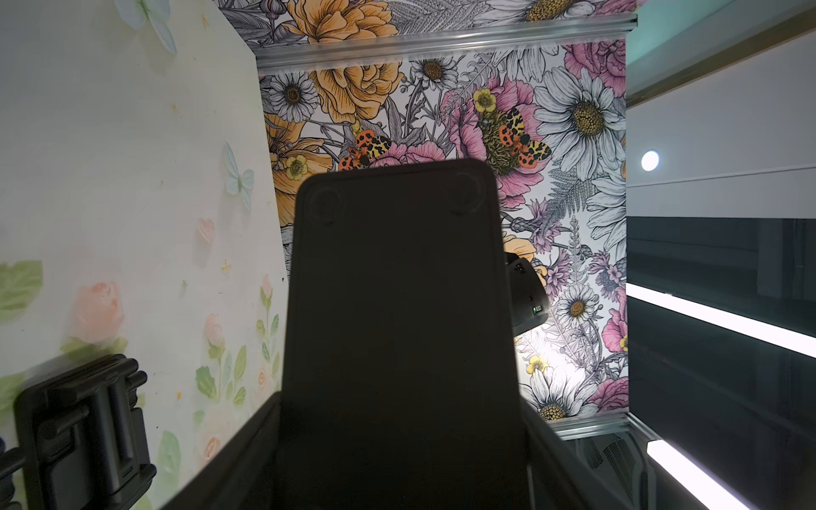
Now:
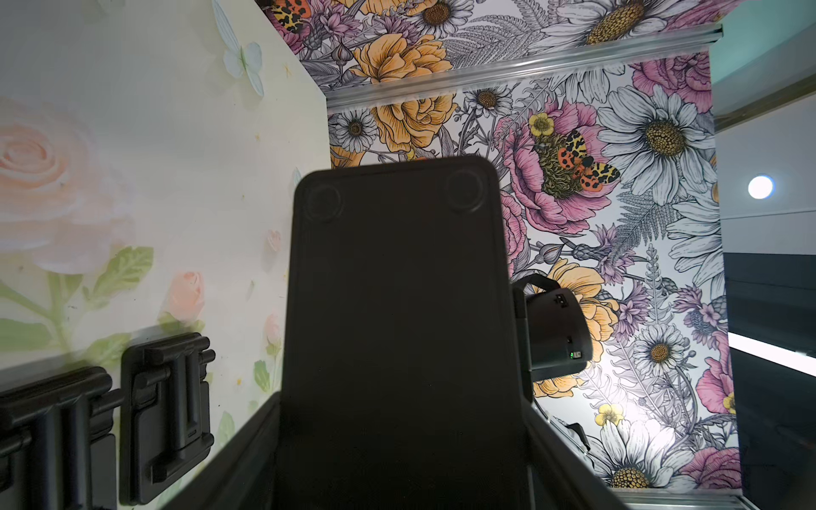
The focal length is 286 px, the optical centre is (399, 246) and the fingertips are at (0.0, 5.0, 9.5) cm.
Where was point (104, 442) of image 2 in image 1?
out of view
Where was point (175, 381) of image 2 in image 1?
[96, 418]
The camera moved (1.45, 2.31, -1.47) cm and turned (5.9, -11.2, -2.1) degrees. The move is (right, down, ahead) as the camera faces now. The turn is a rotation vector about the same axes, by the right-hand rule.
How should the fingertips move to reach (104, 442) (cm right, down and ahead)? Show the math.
Match in image 1: out of view, so can't triangulate
Depth ≈ 20.0 cm
Right of the camera ≈ -20.6 cm
Down from the camera ≈ 12.8 cm
Offset = (right, down, depth) - fingertips = (-20.6, 12.8, 20.0) - (0.0, 5.0, 9.5) = (-20.6, 7.8, 10.5) cm
Is that point where the fingertips would close? no
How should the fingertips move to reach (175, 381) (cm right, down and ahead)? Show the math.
Match in image 1: (96, 418)
Lens distortion: small
With the camera's turn undone = (96, 418) rotated by (-5.9, 11.2, 2.1) degrees = (176, 418)
Parallax in y = 418 - 381 = 37 px
Pixels from centre = 418 - 246 = 172 px
Depth = (focal length × move down - pixels from centre × move ahead) / parallax = (286 × 2.31 - 172 × (-1.47)) / 37 = (660.66 - (-252.84)) / 37 = 913.5 / 37 = 24.7 cm
Right of the camera ≈ -19.4 cm
Down from the camera ≈ 10.9 cm
Offset = (right, down, depth) - fingertips = (-19.4, 10.9, 24.7) - (0.0, 5.0, 9.5) = (-19.4, 5.9, 15.2) cm
Is that point where the fingertips would close? no
